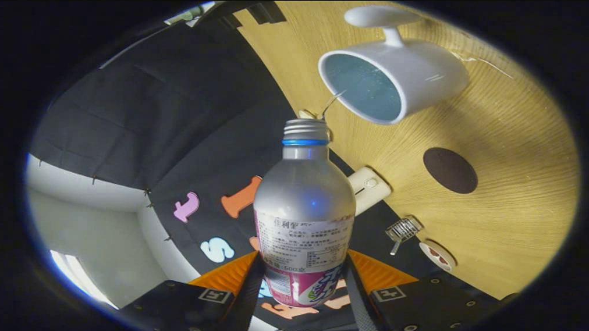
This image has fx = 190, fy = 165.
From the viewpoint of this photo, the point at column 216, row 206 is nine hundred forty-six millimetres away.
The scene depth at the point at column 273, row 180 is one hundred three millimetres.
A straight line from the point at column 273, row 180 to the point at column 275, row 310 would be one thousand one hundred eighty-four millimetres long.
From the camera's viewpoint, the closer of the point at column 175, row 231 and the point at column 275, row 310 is the point at column 275, row 310.
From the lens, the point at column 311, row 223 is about ninety-one millimetres away.
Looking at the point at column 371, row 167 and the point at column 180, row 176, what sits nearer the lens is the point at column 371, row 167.
